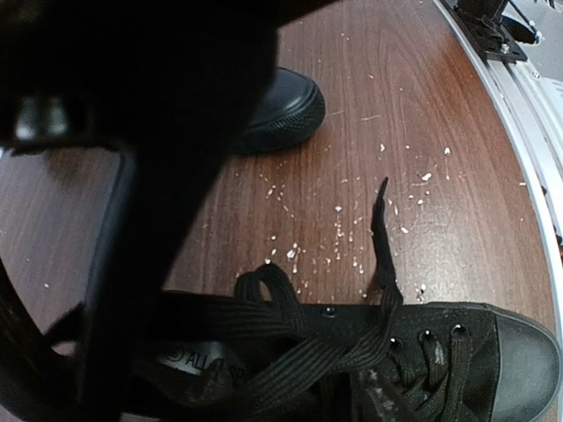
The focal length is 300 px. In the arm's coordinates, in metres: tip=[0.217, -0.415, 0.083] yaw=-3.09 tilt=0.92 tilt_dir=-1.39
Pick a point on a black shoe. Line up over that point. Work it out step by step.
Black shoe: pixel (288, 116)
Spot straight below the gripper: (292, 373)
Error right in the image ≈ -0.009 m
Error up in the image ≈ 0.158 m
Image right, in the arm's axes = (cos(yaw), sin(yaw)) = (cos(-3.09), sin(-3.09)) = (-0.999, -0.052)
Image up, in the arm's axes = (-sin(yaw), cos(yaw)) = (0.052, -0.999)
Move = error right * image right + error up * image up = -0.009 * (-0.999, -0.052) + 0.158 * (0.052, -0.999) = (0.017, -0.157) m
Goal = tip + move = (0.217, -0.415) + (0.017, -0.157) = (0.234, -0.572) m
Distance to move = sqrt(0.017^2 + (-0.157)^2) = 0.158 m
Lined up already (within 0.02 m)? 0.158 >= 0.02, so no
